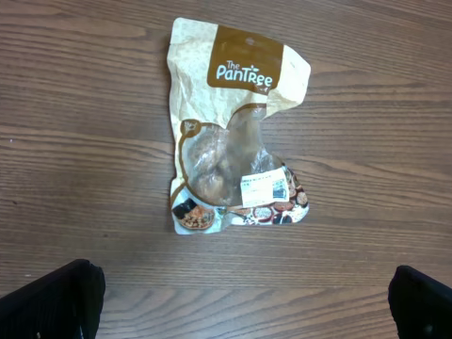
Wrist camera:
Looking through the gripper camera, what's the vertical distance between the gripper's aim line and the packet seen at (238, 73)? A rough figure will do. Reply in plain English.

About 27 millimeters up.

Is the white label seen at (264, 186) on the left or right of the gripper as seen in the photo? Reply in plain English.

I'd say right.

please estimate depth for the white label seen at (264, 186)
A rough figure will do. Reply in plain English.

Depth: 306 millimeters.

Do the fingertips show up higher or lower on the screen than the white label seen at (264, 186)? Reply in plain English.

The fingertips are lower in the image.

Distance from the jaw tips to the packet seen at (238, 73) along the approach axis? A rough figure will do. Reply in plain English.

229 millimeters ahead.

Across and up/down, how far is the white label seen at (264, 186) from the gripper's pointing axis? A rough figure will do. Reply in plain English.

Move 21 millimeters right and 77 millimeters down.

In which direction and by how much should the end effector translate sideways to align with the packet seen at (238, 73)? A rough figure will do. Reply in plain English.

Best guess: 4 millimeters left.

